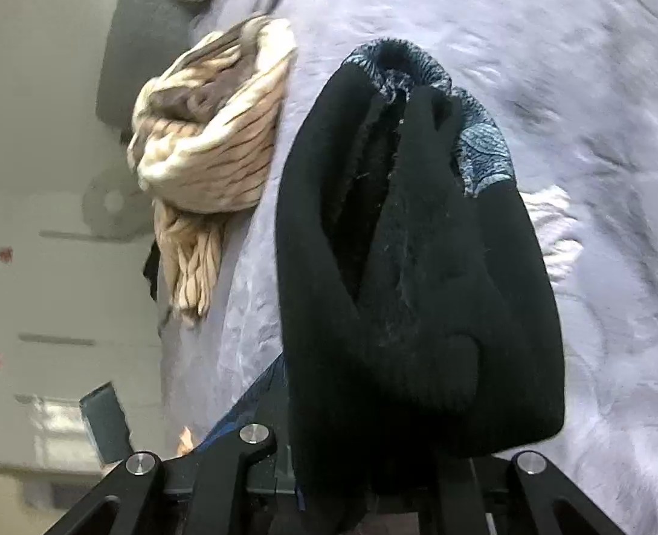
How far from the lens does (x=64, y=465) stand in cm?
127.9

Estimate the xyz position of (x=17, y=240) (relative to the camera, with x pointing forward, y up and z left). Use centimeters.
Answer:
(166.2, 15.4, 192.0)

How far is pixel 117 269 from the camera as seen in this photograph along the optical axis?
1.982 meters

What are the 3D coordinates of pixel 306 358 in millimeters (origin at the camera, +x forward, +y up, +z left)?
(74, -19, 5)

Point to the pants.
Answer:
[420,278]

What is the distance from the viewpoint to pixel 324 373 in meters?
0.072

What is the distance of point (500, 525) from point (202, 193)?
43.3 centimetres

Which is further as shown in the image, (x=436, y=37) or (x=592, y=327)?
(x=436, y=37)

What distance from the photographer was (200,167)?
37.4 cm

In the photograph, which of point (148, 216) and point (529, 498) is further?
point (148, 216)

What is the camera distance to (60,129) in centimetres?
152.8

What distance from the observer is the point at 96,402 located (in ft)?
0.659

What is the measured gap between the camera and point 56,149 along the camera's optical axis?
162.9cm

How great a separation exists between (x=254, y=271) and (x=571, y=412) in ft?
1.082

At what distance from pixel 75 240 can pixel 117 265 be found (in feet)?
1.089

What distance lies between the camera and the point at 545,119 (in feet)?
0.423

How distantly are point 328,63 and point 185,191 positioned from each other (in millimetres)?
223

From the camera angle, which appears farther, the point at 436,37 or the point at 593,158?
the point at 436,37
